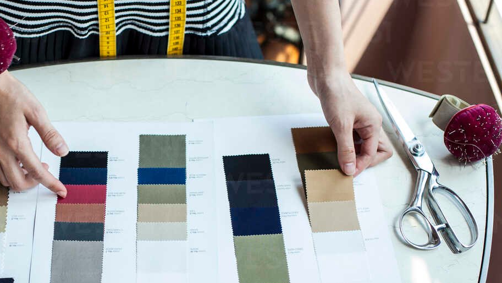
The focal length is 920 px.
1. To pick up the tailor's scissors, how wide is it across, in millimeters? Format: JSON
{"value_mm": 71}
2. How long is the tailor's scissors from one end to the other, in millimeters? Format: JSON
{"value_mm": 236}
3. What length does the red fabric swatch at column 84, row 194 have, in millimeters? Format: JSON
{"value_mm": 59}
